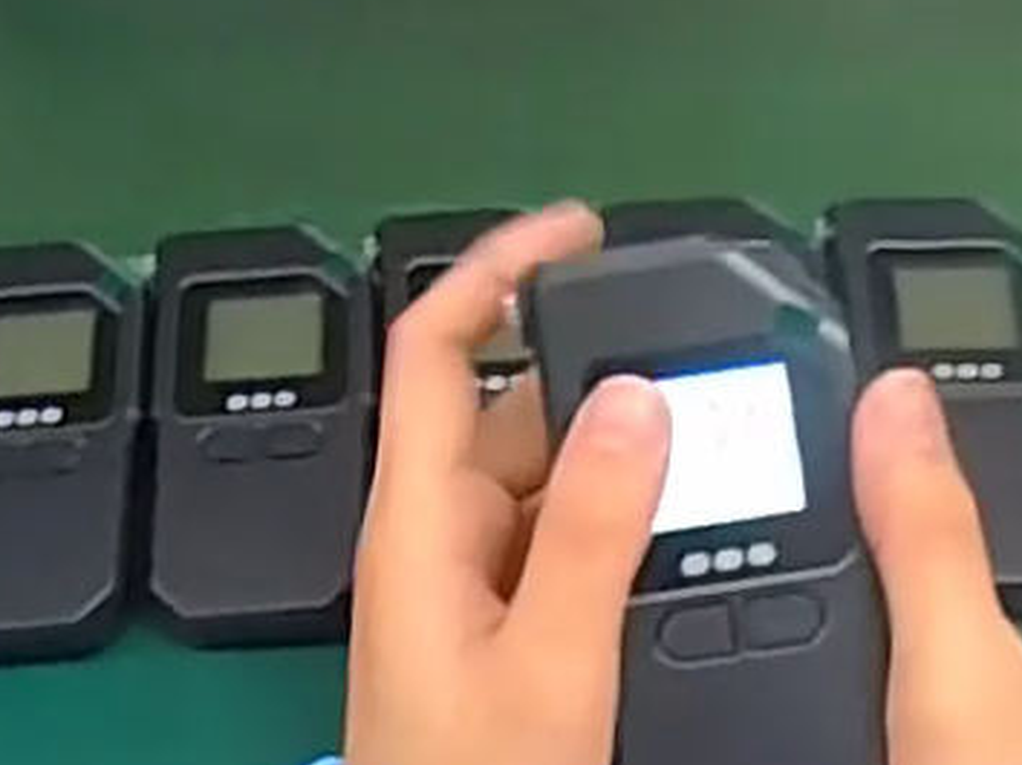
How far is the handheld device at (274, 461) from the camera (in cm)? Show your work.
Edge pixels: (263, 228), (256, 644)
Physical size ≈ 10.8 cm
Size in the image = sqrt((263 - 256)^2 + (644 - 228)^2) = 416 px
Focal length ≈ 1690 px
Distance from the camera = focal length * physical size / size in the image = 1690 * 10.8 / 416 = 43.9 cm
